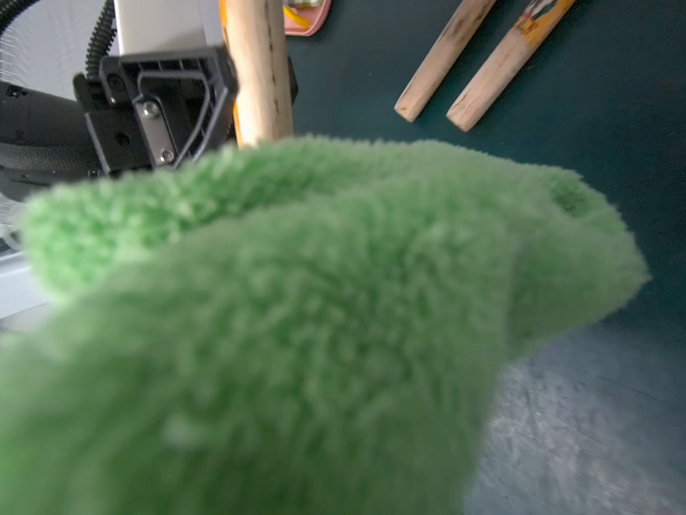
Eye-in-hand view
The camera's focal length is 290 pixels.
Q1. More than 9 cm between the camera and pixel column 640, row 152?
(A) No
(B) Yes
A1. (B)

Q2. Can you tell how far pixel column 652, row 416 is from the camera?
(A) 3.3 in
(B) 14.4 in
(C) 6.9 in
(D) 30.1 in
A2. (C)

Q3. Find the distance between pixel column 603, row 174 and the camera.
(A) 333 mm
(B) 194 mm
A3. (B)

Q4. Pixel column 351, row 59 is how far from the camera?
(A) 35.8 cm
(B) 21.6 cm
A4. (A)

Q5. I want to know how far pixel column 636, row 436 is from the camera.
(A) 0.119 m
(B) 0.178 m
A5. (B)

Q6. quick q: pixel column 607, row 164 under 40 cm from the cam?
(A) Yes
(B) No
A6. (A)

